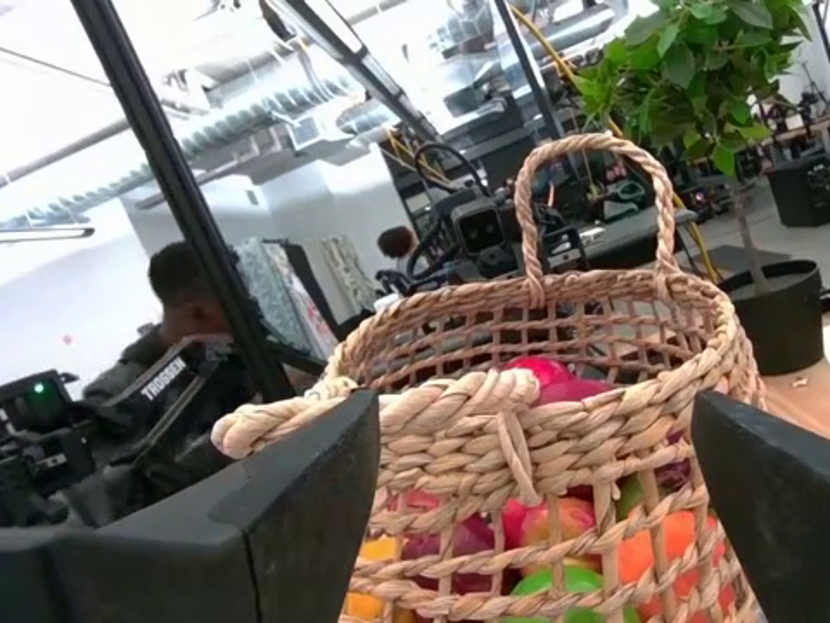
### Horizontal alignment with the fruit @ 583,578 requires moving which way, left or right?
right

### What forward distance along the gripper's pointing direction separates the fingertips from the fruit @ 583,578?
7.3 centimeters

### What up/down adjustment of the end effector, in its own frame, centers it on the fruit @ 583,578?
down: 11.8 centimeters

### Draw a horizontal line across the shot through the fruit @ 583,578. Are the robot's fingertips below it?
no

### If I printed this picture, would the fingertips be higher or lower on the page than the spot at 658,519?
higher

